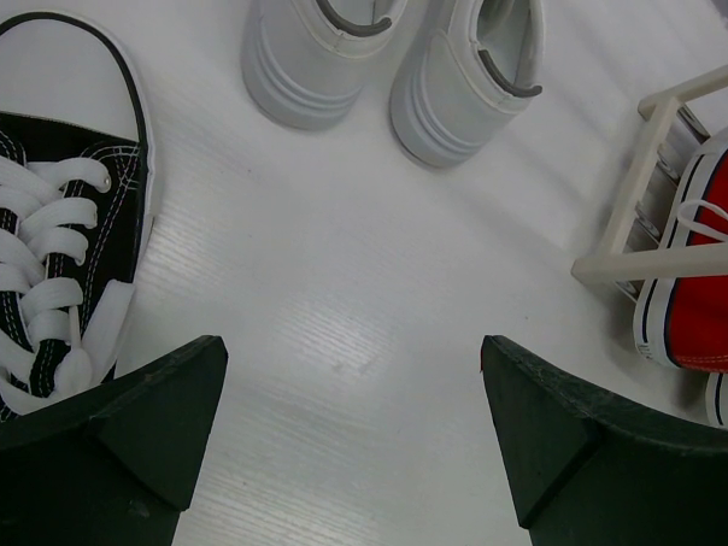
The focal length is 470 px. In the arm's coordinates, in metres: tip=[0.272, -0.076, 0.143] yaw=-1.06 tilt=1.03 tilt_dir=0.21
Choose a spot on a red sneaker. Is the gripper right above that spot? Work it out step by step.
Red sneaker: at (687, 326)
Going straight down, the gripper lands at: (258, 337)
Error right in the image ~ 0.287 m
Error up in the image ~ 0.004 m
Image right, in the arm's axes = (cos(yaw), sin(yaw)) = (cos(-1.06), sin(-1.06)) = (0.489, -0.872)
Image up, in the arm's axes = (-sin(yaw), cos(yaw)) = (0.872, 0.489)
Move = error right * image right + error up * image up = 0.287 * (0.489, -0.872) + 0.004 * (0.872, 0.489) = (0.144, -0.248) m
Goal = tip + move = (0.272, -0.076) + (0.144, -0.248) = (0.416, -0.324) m
Length of the move = sqrt(0.144**2 + (-0.248)**2) = 0.287 m
Lined up (within 0.02 m)? 0.287 >= 0.02, so no
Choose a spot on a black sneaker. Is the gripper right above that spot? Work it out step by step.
Black sneaker: at (66, 136)
Going straight down, the gripper lands at: (258, 337)
Error right in the image ~ -0.091 m
Error up in the image ~ 0.084 m
Image right, in the arm's axes = (cos(yaw), sin(yaw)) = (cos(-1.06), sin(-1.06)) = (0.489, -0.872)
Image up, in the arm's axes = (-sin(yaw), cos(yaw)) = (0.872, 0.489)
Move = error right * image right + error up * image up = -0.091 * (0.489, -0.872) + 0.084 * (0.872, 0.489) = (0.029, 0.120) m
Goal = tip + move = (0.272, -0.076) + (0.029, 0.120) = (0.301, 0.044) m
Length of the move = sqrt(0.029**2 + 0.120**2) = 0.123 m
Lined up (within 0.02 m)? 0.123 >= 0.02, so no
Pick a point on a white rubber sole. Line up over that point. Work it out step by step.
White rubber sole: at (297, 106)
Going straight down, the gripper lands at: (258, 337)
Error right in the image ~ 0.013 m
Error up in the image ~ 0.127 m
Image right, in the arm's axes = (cos(yaw), sin(yaw)) = (cos(-1.06), sin(-1.06)) = (0.489, -0.872)
Image up, in the arm's axes = (-sin(yaw), cos(yaw)) = (0.872, 0.489)
Move = error right * image right + error up * image up = 0.013 * (0.489, -0.872) + 0.127 * (0.872, 0.489) = (0.117, 0.051) m
Goal = tip + move = (0.272, -0.076) + (0.117, 0.051) = (0.389, -0.025) m
Length of the move = sqrt(0.117**2 + 0.051**2) = 0.128 m
Lined up before moving (within 0.02 m)? 0.128 >= 0.02, so no
